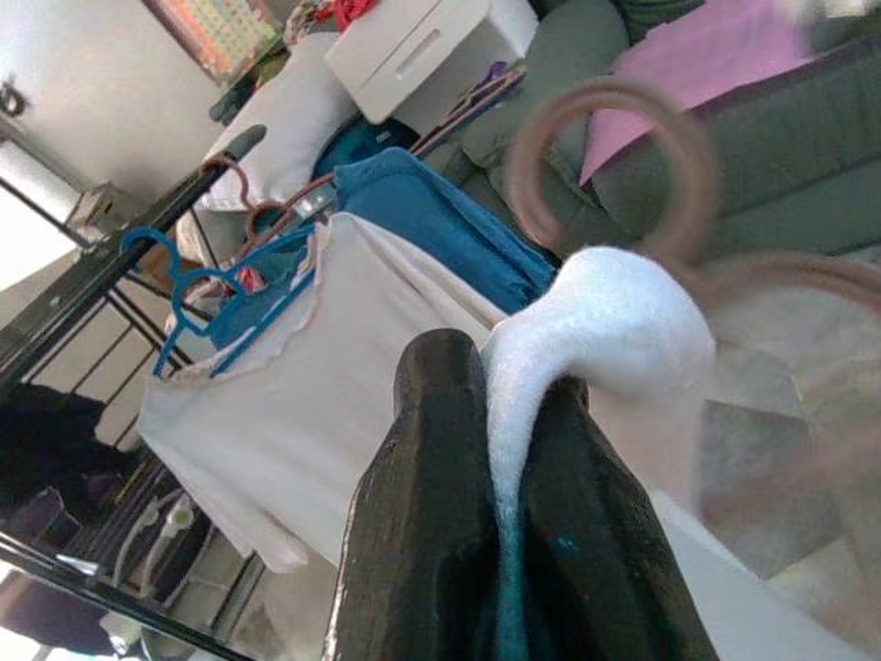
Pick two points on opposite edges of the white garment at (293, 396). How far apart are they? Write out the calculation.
Actual span ≈ 43.9 cm
Endpoints: (211, 518), (400, 239)
Span in the image = √((400 - 211)² + (518 - 239)²) = 337 px
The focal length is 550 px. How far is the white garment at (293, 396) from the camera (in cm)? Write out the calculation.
Distance = focal length · actual span / span in the image = 550 · 43.9 / 337 = 71.6 cm
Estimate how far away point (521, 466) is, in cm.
6.5
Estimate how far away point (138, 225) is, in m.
0.644
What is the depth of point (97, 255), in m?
0.643
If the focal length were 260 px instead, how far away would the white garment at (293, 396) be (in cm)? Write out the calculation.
Distance = focal length · actual span / span in the image = 260 · 43.9 / 337 = 33.9 cm
